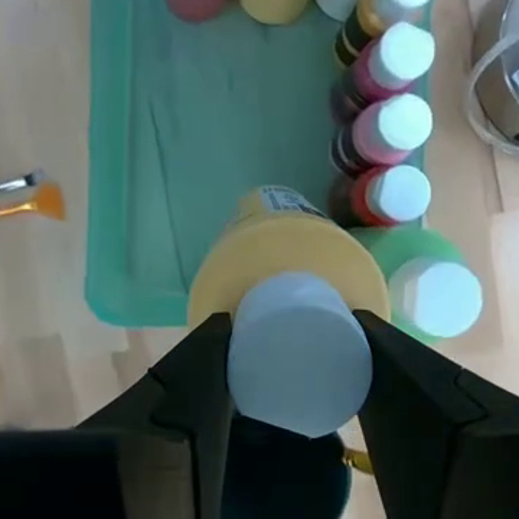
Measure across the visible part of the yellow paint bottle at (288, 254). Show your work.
True span ≈ 3.8 cm
Edges: (203, 259), (368, 251)
Span in pixels = √((368 - 203)² + (259 - 251)²) = 165 px
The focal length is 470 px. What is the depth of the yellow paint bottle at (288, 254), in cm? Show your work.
Distance from the camera = focal length × true span / span in pixels = 470 × 3.8 / 165 = 10.8 cm
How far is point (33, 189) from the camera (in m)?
0.308
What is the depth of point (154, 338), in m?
0.321
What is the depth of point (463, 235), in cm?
33.2
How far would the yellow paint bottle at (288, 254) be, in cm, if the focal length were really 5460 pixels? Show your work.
Distance from the camera = focal length × true span / span in pixels = 5460 × 3.8 / 165 = 125.7 cm
